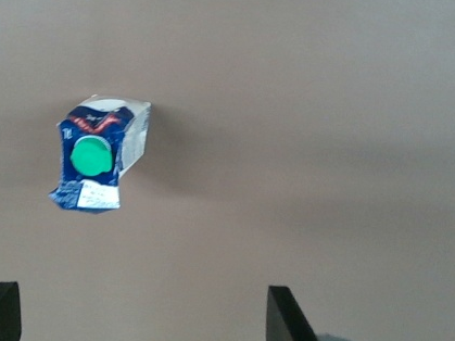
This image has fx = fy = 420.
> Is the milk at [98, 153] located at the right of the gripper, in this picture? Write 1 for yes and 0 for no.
0
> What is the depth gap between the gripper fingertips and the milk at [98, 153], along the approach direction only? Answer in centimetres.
19.6 cm ahead.
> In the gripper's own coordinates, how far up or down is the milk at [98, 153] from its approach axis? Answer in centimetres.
Go 2.8 cm up.
